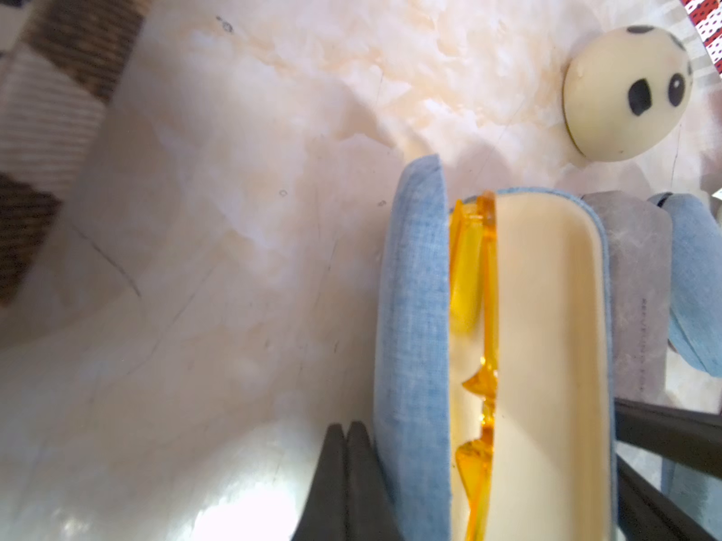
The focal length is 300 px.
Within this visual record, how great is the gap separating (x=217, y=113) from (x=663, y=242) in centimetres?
23.1

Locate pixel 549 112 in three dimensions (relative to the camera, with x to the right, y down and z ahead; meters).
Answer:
(0.110, -0.087, 0.184)

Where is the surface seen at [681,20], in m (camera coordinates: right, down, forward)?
(0.282, -0.208, 0.284)

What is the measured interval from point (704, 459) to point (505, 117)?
0.148m

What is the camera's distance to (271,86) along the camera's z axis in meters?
0.102

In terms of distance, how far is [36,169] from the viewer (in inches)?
1.60

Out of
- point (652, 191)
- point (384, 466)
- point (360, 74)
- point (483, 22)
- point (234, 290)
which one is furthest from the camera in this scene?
point (652, 191)

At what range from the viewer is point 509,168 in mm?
166

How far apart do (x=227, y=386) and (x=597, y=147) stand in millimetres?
227

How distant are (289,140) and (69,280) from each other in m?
0.075

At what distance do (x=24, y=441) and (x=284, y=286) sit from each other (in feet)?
0.248

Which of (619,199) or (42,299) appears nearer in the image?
(42,299)

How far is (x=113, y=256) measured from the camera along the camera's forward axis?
0.080 metres

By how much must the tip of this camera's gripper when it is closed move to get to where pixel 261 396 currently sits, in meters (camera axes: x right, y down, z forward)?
(-0.028, -0.009, 0.006)

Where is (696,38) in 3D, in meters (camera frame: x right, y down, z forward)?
(0.314, -0.205, 0.303)

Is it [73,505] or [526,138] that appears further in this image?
[526,138]

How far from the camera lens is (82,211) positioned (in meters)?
0.077

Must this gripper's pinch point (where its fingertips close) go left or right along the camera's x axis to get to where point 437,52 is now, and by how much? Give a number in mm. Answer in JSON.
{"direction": "right", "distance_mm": 40}

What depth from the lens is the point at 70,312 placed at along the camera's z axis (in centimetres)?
7.6

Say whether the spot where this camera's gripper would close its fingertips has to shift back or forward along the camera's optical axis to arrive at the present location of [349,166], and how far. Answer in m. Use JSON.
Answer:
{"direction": "forward", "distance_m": 0.022}

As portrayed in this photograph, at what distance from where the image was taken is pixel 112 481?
0.266ft

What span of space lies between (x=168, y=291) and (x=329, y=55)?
0.096 meters

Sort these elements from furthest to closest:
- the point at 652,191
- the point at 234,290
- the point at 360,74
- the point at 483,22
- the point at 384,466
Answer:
the point at 652,191 > the point at 483,22 > the point at 360,74 > the point at 234,290 > the point at 384,466

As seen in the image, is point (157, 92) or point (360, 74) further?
point (360, 74)

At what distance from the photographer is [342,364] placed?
0.384ft

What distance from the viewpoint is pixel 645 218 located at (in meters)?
0.167

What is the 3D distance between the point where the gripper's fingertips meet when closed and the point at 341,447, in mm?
14
